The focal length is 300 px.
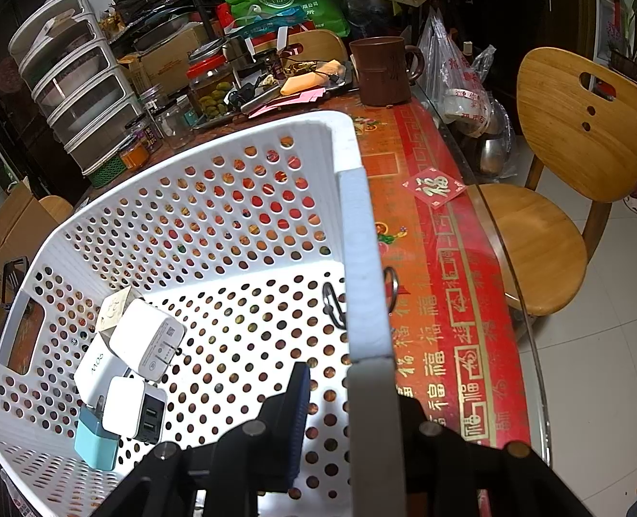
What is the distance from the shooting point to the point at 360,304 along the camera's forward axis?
7.7 cm

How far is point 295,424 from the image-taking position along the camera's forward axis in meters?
0.080

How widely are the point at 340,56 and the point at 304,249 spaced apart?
37.65 inches

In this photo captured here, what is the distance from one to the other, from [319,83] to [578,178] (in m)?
0.674

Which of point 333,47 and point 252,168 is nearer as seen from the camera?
point 252,168

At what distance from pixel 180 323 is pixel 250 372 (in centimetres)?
7.8

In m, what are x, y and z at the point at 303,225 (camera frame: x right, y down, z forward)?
(-0.011, -0.024, 0.219)

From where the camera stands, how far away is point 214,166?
19.1cm

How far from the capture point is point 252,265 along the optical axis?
242 mm

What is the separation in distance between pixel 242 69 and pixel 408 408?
29.11 inches

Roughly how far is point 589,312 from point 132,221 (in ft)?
4.312

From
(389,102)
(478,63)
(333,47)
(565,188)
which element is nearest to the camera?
(389,102)

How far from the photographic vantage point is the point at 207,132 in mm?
602

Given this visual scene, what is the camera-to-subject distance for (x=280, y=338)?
203 mm

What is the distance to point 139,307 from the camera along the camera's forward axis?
21.8 centimetres

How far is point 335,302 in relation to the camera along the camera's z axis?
204mm

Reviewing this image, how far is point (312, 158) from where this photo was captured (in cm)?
17.8

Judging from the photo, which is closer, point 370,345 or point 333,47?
point 370,345

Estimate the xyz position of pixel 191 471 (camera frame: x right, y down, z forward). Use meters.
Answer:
(-0.036, 0.056, 0.059)

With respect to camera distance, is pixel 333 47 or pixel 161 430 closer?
pixel 161 430

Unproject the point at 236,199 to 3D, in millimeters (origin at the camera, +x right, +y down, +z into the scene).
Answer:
(-61, -44, 211)

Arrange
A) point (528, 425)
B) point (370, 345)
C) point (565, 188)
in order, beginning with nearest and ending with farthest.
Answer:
point (370, 345), point (528, 425), point (565, 188)

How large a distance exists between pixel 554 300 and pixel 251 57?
0.945 m
